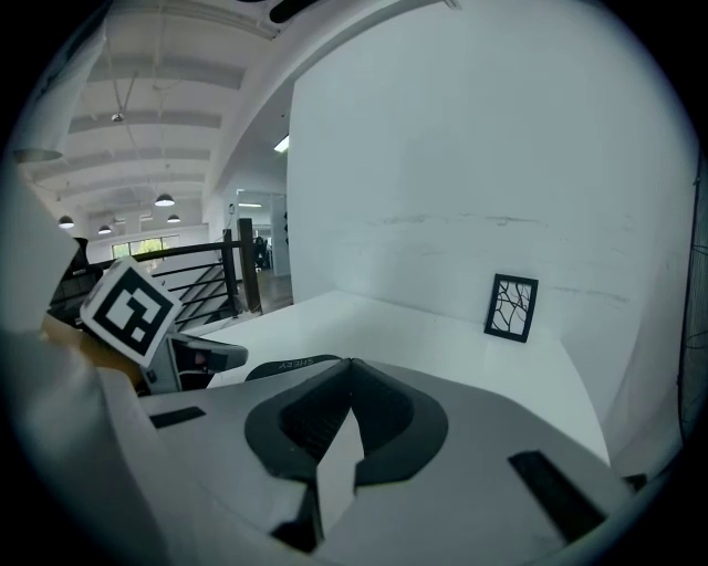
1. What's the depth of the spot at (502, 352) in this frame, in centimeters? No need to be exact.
27
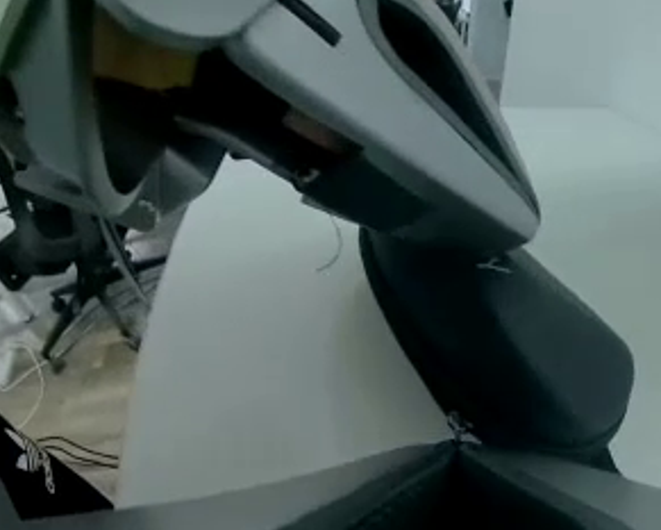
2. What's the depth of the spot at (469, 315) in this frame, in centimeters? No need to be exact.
10
